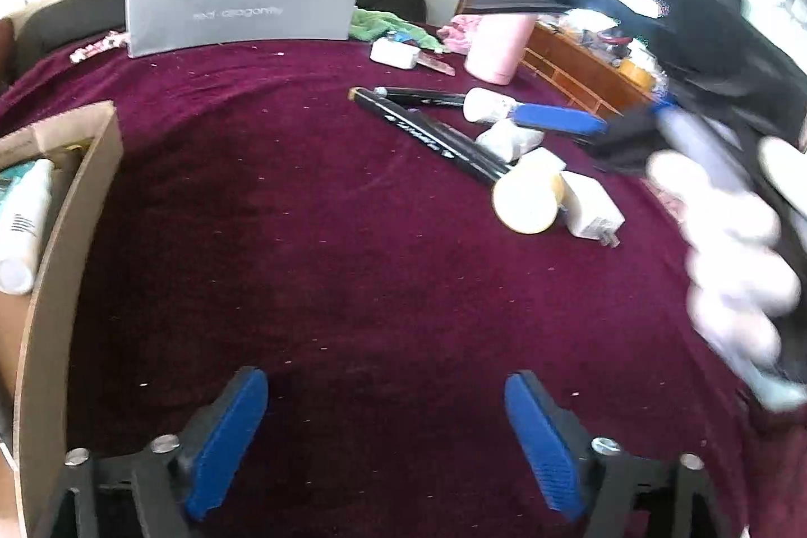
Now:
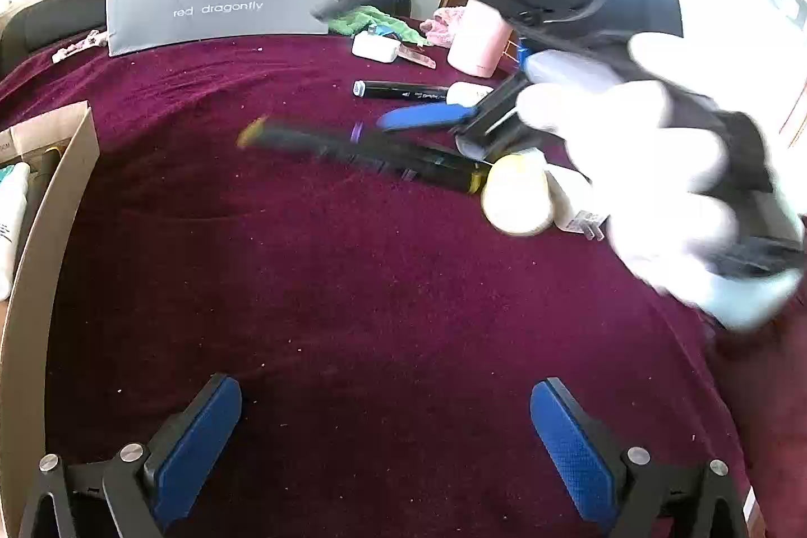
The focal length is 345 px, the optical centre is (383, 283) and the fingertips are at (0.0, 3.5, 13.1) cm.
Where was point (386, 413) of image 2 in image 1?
[409, 409]
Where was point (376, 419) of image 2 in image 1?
[399, 416]
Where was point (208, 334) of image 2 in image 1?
[233, 331]
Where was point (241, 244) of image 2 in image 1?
[266, 244]
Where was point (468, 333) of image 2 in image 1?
[487, 334]
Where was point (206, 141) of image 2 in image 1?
[230, 142]
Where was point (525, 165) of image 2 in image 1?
[536, 172]
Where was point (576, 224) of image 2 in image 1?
[591, 231]
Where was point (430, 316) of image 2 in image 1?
[451, 317]
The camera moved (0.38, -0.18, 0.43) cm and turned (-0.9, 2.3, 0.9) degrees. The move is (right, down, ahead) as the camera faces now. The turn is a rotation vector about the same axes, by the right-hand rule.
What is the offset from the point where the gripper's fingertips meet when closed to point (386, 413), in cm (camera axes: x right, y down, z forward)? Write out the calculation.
In image 1: (409, 409)
Lens distortion: too large to triangulate
Depth by eye ≈ 11.7 cm
Right of the camera ≈ 0.1 cm
Down from the camera ≈ 4.6 cm
From the fingertips = (right, down, depth) - fingertips = (0.1, 4.6, 11.7) - (0.0, 3.5, 13.1) = (0.1, 1.1, -1.4) cm
Between the fingers? yes
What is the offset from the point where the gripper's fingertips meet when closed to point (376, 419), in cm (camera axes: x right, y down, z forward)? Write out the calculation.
In image 1: (399, 416)
Lens distortion: too large to triangulate
Depth by eye ≈ 11.5 cm
Right of the camera ≈ -0.2 cm
Down from the camera ≈ 4.8 cm
From the fingertips = (right, down, depth) - fingertips = (-0.2, 4.8, 11.5) - (0.0, 3.5, 13.1) = (-0.2, 1.3, -1.6) cm
Between the fingers? yes
